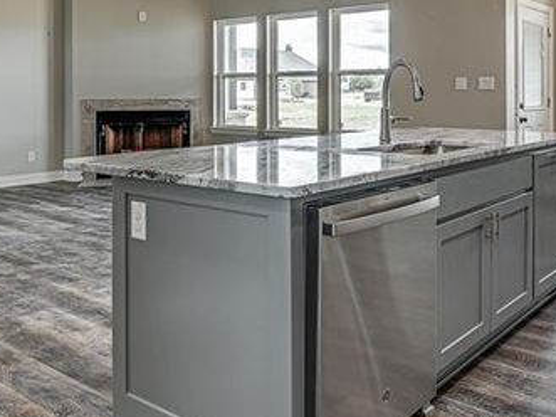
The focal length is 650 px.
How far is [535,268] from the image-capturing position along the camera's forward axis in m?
3.15

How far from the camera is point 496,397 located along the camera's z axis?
2528mm

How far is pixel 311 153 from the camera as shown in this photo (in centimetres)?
259

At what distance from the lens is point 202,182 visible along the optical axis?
1.91 m

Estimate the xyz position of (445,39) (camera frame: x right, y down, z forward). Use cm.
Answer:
(174, -175, 636)

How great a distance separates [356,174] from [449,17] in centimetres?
495

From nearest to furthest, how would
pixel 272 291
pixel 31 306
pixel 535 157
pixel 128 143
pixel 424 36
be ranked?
pixel 272 291
pixel 535 157
pixel 31 306
pixel 424 36
pixel 128 143

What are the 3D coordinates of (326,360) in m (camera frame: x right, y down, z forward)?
(0.16, 0.42, 1.94)

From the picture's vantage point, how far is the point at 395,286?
2144mm

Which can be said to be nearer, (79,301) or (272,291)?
(272,291)

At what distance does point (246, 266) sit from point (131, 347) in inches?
25.9

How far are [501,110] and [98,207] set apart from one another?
4.09 meters

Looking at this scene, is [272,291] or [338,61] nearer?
[272,291]

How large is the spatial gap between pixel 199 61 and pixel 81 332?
648 cm

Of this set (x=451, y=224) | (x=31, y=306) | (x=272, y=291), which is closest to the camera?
(x=272, y=291)

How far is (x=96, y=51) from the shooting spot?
28.4ft

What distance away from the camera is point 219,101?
9.57 m

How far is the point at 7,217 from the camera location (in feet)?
21.6

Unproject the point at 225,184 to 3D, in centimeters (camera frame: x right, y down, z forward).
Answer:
(-13, -8, 186)

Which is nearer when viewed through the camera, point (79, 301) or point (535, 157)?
point (535, 157)

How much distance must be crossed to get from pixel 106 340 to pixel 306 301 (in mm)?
1783

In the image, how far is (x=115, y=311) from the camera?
2.41 metres

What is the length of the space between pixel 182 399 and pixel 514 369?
140 cm
